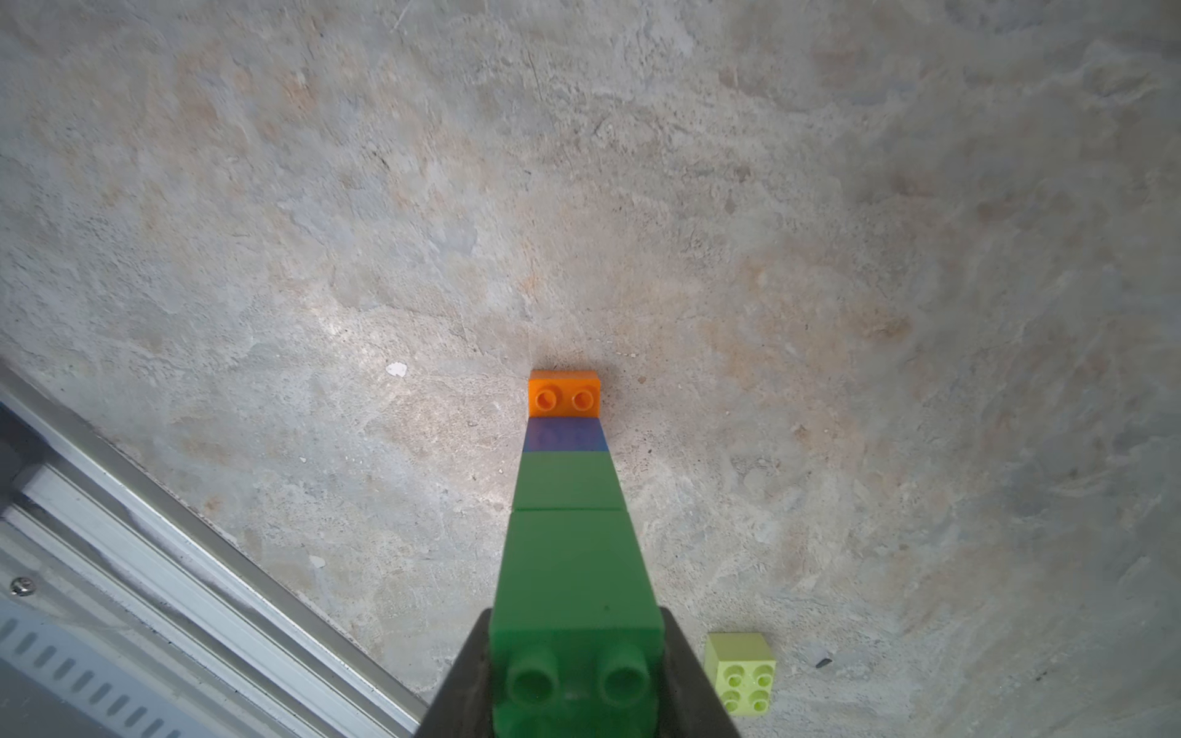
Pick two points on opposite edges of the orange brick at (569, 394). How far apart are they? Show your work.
Physical size ≈ 3.2 cm
Opposite edges: (528, 394), (600, 394)
Apparent size = 600 - 528 = 72 px
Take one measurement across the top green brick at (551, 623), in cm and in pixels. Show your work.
Physical size ≈ 3.1 cm
Opposite edges: (489, 623), (663, 623)
Apparent size = 663 - 489 = 174 px
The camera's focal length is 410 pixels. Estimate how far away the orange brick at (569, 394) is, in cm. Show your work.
Depth = focal length × physical size / apparent size = 410 × 3.2 / 72 = 18.2 cm
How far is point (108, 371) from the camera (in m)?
0.193
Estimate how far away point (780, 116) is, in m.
0.178
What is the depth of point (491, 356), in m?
0.198
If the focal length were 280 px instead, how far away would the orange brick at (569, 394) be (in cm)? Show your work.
Depth = focal length × physical size / apparent size = 280 × 3.2 / 72 = 12.4 cm
